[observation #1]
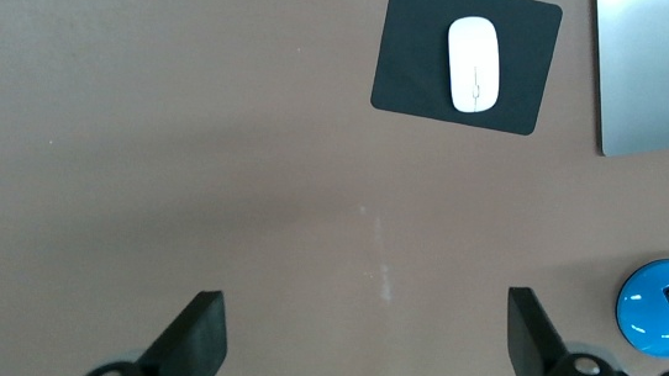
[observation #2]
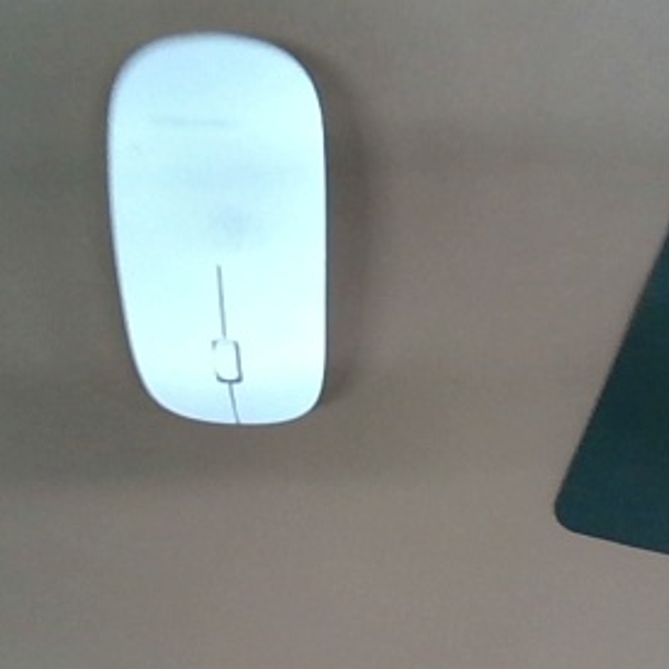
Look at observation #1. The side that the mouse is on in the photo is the right.
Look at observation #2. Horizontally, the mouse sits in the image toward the left.
